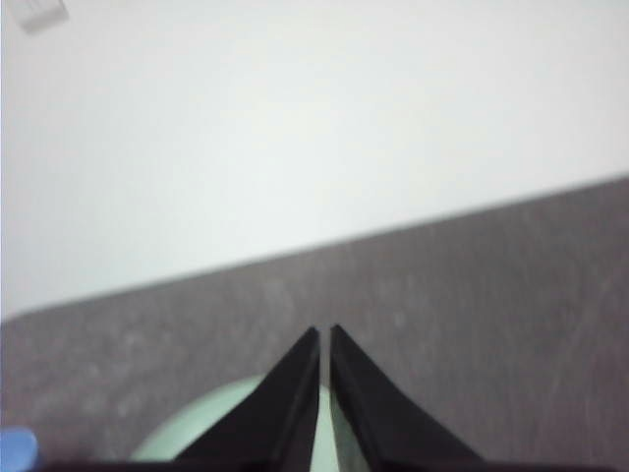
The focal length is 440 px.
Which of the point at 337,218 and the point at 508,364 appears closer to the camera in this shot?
the point at 508,364

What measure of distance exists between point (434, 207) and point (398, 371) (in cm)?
37.4

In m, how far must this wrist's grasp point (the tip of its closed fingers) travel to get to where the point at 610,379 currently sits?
0.322

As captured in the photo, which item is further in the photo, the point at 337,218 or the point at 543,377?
the point at 337,218

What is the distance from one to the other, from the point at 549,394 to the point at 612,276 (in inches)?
7.34

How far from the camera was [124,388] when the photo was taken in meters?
0.541

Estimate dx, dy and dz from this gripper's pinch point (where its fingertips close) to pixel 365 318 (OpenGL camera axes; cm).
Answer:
(5.0, -7.0, -40.4)

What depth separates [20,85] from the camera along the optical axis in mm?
725

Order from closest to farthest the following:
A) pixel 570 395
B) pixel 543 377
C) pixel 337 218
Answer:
pixel 570 395, pixel 543 377, pixel 337 218

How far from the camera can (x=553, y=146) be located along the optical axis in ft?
2.216

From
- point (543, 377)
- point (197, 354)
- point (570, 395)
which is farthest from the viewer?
point (197, 354)

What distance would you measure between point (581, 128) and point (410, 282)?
360 millimetres

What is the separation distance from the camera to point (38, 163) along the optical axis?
778 millimetres

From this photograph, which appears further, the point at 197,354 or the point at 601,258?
the point at 197,354

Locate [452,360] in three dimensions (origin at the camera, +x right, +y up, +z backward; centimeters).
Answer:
(12.1, -11.7, -41.4)

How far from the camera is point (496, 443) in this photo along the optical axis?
0.320 m

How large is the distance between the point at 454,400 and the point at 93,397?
43.0cm

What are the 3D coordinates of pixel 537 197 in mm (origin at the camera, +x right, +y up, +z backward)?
(340, 59, -705)

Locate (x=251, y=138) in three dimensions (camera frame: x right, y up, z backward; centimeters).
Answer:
(-11.6, 15.7, -72.1)

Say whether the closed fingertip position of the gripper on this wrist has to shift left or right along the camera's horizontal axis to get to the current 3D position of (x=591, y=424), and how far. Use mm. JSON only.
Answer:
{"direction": "right", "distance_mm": 188}

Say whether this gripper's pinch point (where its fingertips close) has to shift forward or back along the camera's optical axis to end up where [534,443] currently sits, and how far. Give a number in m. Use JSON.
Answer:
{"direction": "forward", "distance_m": 0.189}

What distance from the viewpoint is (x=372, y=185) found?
730 millimetres

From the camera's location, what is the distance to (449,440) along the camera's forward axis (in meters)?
0.071

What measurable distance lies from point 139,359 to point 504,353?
1.505 ft

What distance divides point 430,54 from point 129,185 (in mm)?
541

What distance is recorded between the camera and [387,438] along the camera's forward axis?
7.1 centimetres

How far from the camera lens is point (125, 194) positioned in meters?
0.785
